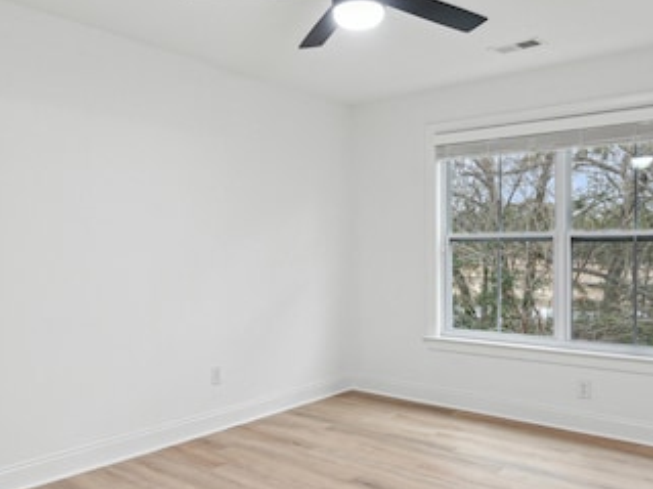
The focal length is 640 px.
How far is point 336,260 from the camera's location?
18.0 feet

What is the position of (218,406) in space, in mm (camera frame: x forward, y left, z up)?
(4367, 758, -1123)

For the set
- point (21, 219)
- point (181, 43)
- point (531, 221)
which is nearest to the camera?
point (21, 219)

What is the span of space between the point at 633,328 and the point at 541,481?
1.43 metres

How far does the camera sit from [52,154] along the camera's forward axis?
3378 millimetres

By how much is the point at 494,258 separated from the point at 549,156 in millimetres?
866

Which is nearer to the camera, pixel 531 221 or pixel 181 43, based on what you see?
pixel 181 43

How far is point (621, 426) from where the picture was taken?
4231mm

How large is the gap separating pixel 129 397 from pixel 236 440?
2.55ft

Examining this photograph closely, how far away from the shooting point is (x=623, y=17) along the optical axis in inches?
141

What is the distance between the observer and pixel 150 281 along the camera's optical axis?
12.8ft

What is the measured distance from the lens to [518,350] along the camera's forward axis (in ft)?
15.3

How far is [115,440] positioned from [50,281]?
40.8 inches

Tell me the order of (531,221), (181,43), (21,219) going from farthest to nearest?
(531,221), (181,43), (21,219)

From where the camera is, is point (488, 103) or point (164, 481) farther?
point (488, 103)

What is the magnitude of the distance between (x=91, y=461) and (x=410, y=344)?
2.68 metres

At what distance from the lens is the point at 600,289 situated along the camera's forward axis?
4.49 metres

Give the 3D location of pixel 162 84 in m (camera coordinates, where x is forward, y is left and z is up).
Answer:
(3.98, 1.04, 1.01)

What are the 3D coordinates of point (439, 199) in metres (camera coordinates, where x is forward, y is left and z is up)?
(5.16, -0.89, 0.36)

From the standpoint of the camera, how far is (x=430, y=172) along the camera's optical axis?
5.14 meters

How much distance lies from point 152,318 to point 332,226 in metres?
2.00

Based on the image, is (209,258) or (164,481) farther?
(209,258)

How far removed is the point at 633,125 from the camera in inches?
166
